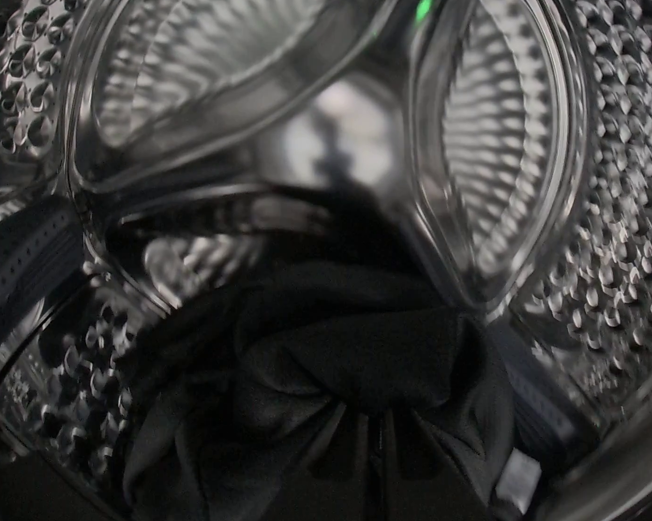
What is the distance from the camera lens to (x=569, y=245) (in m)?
0.176

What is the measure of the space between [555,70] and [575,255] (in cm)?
19.9

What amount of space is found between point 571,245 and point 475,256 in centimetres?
11.1

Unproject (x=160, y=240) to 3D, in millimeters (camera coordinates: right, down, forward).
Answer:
(-152, -17, 203)

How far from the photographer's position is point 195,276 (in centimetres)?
22.5

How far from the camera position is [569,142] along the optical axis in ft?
0.521

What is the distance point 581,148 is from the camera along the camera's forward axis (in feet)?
0.484

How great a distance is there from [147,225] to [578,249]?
409 millimetres

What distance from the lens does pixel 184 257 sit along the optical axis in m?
0.216

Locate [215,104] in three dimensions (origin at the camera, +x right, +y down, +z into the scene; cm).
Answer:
(-7.4, -9.8, 13.5)

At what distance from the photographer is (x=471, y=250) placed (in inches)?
8.31

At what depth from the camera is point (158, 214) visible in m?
0.179

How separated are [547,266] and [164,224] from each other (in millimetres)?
378

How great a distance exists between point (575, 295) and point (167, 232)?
0.392m

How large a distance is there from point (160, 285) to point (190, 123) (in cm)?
16.0

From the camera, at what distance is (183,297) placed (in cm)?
22.9

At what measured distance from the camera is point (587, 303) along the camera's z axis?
0.494 feet

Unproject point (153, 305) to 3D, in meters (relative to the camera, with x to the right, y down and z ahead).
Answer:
(-0.182, 0.046, 0.230)
